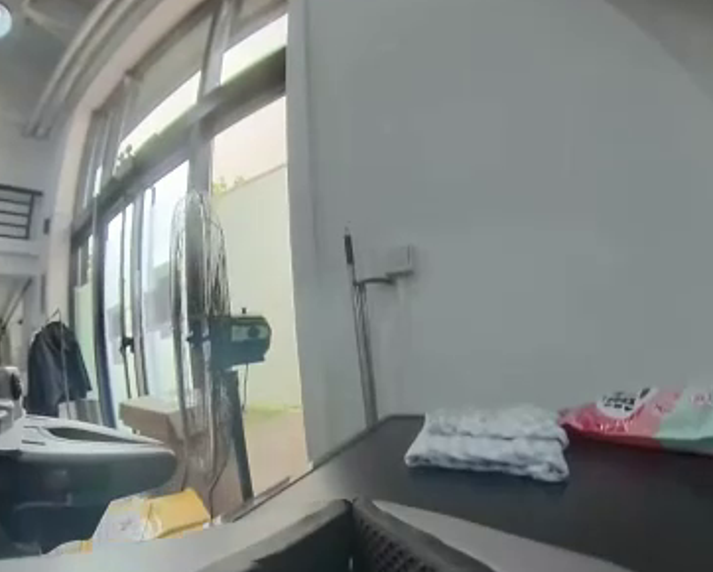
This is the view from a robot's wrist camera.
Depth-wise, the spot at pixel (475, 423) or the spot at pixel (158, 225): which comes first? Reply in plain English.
The spot at pixel (475, 423) is nearer the lens.
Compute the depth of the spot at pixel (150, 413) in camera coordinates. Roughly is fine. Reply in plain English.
It's roughly 1006mm from the lens.
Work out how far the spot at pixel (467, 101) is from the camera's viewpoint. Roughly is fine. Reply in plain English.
Looks like 909mm.
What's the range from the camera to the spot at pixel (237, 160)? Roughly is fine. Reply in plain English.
I'd estimate 1861mm.
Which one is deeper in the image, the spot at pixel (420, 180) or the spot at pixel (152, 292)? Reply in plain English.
The spot at pixel (152, 292).
